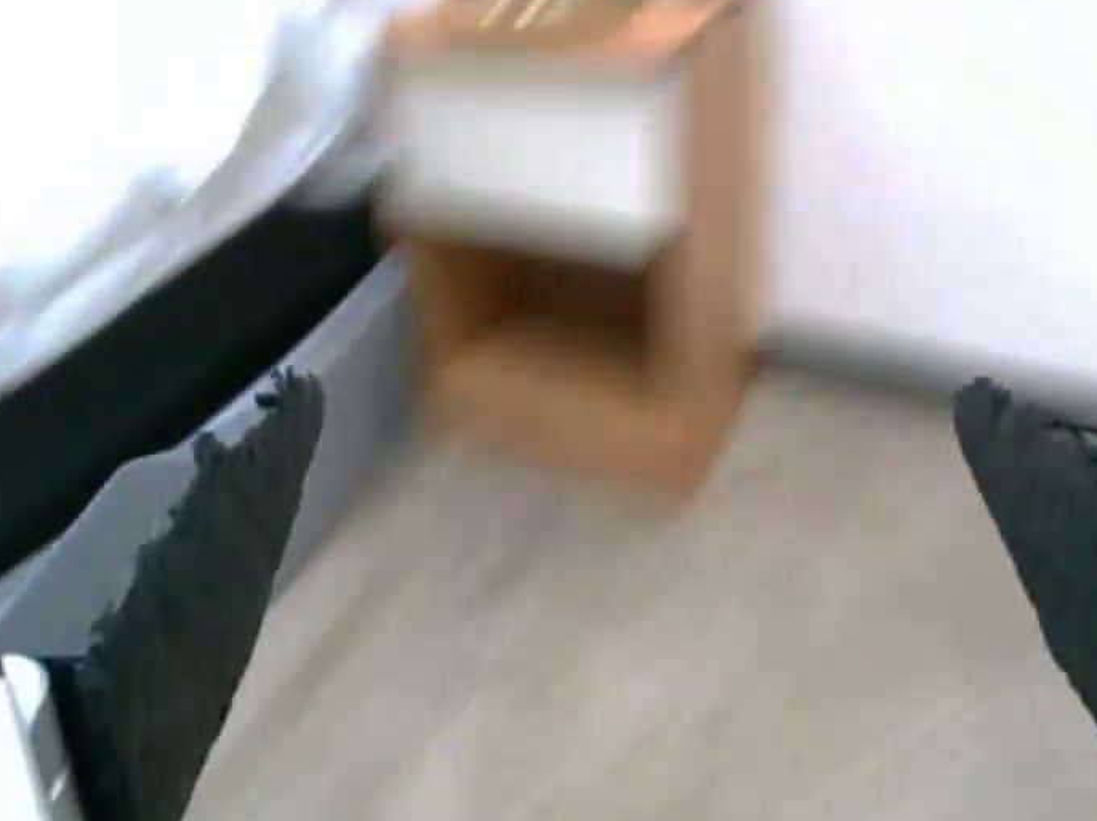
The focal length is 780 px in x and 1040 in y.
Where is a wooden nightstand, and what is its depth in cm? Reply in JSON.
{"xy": [575, 181], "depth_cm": 86.7}
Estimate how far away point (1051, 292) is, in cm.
98.7
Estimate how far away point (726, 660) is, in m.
0.846
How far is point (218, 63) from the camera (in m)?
0.725
